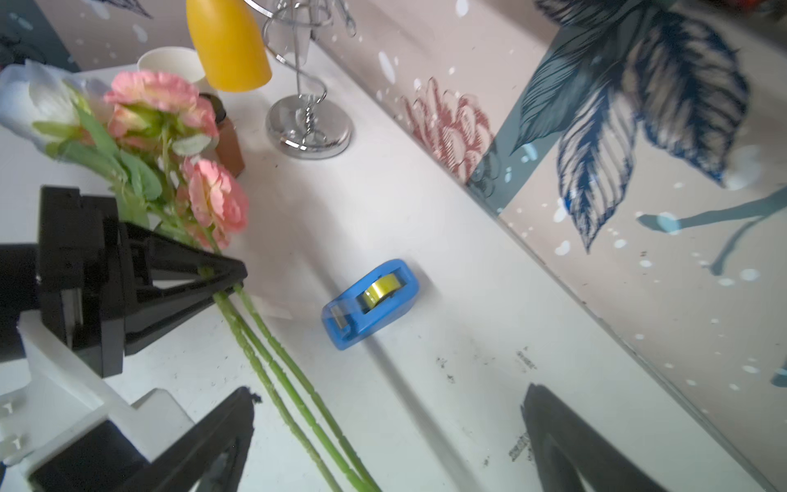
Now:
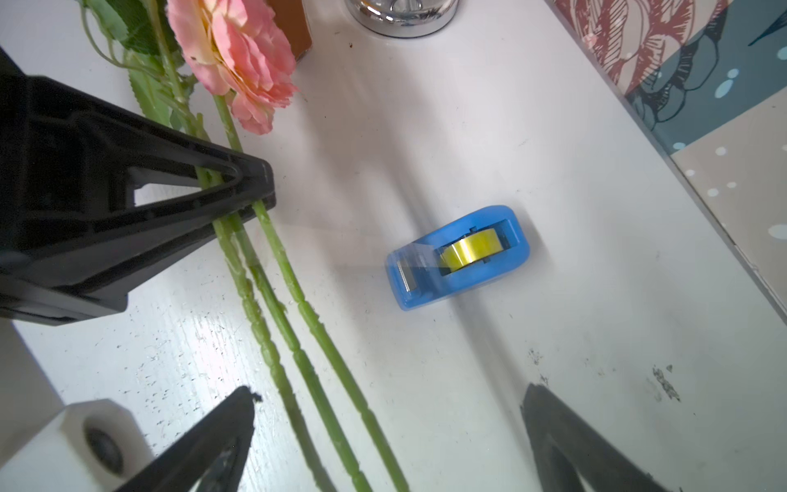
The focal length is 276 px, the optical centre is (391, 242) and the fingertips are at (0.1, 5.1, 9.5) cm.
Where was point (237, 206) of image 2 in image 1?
[225, 286]
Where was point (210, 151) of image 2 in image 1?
[212, 255]
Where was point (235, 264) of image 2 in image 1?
[229, 316]
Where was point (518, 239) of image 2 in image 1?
[410, 278]
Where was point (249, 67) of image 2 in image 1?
[230, 212]
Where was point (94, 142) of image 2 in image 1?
[147, 253]
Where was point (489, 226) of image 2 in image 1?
[390, 272]
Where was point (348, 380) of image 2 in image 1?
[312, 392]
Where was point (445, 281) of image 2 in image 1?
[367, 318]
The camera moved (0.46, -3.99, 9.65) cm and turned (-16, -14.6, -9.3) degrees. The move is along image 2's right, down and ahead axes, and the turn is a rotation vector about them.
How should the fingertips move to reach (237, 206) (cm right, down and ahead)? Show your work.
Same point in image 1: (225, 286)
Lens distortion: small
Corrected for the turn = (225, 286) rotated by (16, 14.6, 9.3) degrees = (311, 188)
Shift in x = 311 - 237 = 74 px
Pixels from centre = 311 - 391 = -80 px
Depth = (focal length · move right - pixels from centre · move ahead) / shift = (276 · 0.46 - (-80) · 9.65) / 74 = (126.96 - (-772)) / 74 = 898.96 / 74 = 12.1 cm
Right of the camera = (x - centre x) · depth / focal length = (237 - 391) · 12.1 / 276 = -6.8 cm
Down from the camera = (y - centre y) · depth / focal length = (206 - 242) · 12.1 / 276 = -1.6 cm
Offset = (right, down, depth) - fingertips = (-6.8, -1.6, 12.1) - (0.1, 5.1, 9.5) = (-6.9, -6.7, 2.6) cm
Is that point where the fingertips would close? no
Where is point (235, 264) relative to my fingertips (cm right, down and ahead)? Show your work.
Same point in image 1: (229, 316)
Lens distortion: small
Corrected for the turn = (229, 316) rotated by (16, 14.6, 9.3) degrees = (313, 215)
Shift in x = 313 - 235 = 78 px
Pixels from centre = 313 - 391 = -78 px
Depth = (focal length · move right - pixels from centre · move ahead) / shift = (276 · 0.46 - (-78) · 9.65) / 78 = (126.96 - (-752.7)) / 78 = 879.66 / 78 = 11.3 cm
Right of the camera = (x - centre x) · depth / focal length = (235 - 391) · 11.3 / 276 = -6.4 cm
Down from the camera = (y - centre y) · depth / focal length = (264 - 242) · 11.3 / 276 = 0.9 cm
Offset = (right, down, depth) - fingertips = (-6.4, 0.9, 11.3) - (0.1, 5.1, 9.5) = (-6.5, -4.2, 1.8) cm
Is that point where the fingertips would close? no
